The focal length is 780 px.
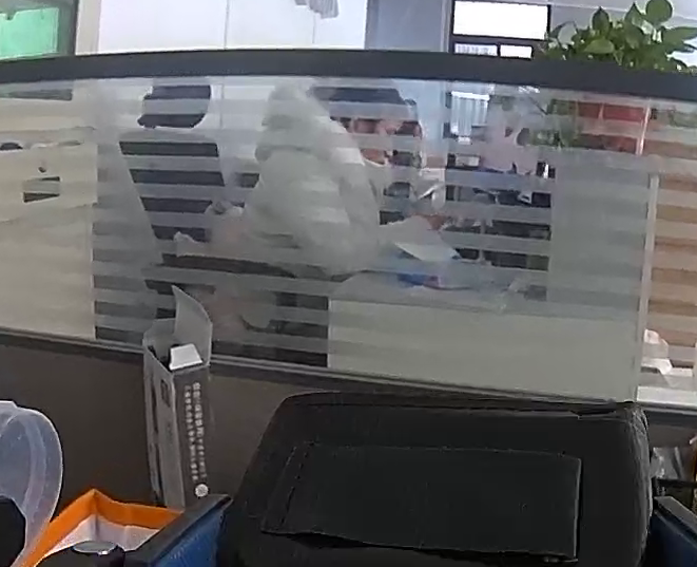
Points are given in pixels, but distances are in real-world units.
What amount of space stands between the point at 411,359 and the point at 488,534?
0.408 m

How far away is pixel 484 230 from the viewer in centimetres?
49.7

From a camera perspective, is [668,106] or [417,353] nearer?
[668,106]

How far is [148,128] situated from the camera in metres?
0.546

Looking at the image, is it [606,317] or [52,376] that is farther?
[52,376]

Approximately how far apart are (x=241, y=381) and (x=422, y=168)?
0.638 ft

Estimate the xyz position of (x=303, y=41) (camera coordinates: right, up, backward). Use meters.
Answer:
(-0.252, 1.256, -3.979)

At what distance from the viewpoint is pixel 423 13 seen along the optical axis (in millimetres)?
4950

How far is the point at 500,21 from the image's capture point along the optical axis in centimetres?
489.2

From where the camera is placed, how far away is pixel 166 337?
532 mm

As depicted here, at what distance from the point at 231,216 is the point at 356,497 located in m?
0.431

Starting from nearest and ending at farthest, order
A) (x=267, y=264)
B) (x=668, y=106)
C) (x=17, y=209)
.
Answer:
(x=668, y=106), (x=267, y=264), (x=17, y=209)

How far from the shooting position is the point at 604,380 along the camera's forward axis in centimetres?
49.1

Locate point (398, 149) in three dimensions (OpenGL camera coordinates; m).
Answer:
(0.031, 0.086, -0.502)

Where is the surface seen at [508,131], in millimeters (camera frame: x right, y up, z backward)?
(99, 96, -482)

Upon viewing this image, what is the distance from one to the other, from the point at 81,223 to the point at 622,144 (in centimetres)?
39.0

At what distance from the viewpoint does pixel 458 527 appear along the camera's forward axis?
11.9 cm

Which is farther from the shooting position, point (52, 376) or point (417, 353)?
point (52, 376)

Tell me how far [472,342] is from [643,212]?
0.457ft

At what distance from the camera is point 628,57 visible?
1.271 meters

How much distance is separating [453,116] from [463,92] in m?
0.017

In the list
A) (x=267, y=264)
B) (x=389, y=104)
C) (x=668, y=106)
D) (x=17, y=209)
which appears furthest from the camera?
(x=17, y=209)

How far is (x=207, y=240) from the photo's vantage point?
54.9 cm
